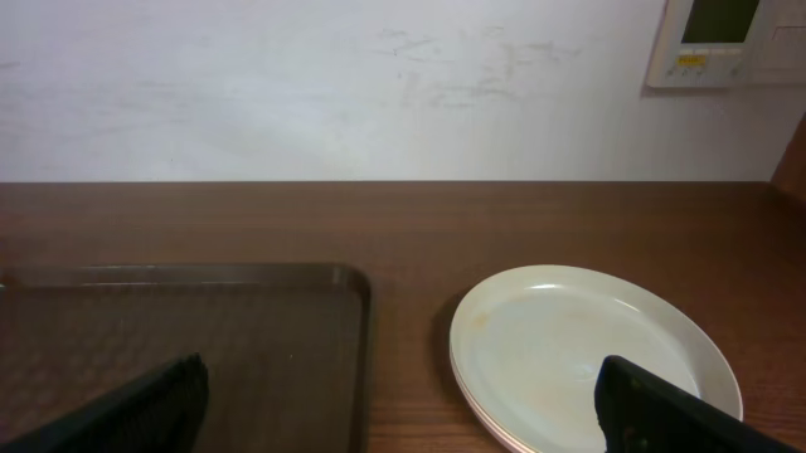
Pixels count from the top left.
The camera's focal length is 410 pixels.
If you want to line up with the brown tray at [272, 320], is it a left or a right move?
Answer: left
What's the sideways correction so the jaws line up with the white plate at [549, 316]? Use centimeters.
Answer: 12.9 cm right
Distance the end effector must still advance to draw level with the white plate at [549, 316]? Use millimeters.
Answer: 218 mm
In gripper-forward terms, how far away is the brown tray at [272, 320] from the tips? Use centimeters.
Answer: 21.7 cm
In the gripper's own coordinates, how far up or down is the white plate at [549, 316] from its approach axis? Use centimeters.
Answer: 14.8 cm down
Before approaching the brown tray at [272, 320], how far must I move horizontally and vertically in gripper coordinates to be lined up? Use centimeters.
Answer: 11.2 cm left, then 15.2 cm down
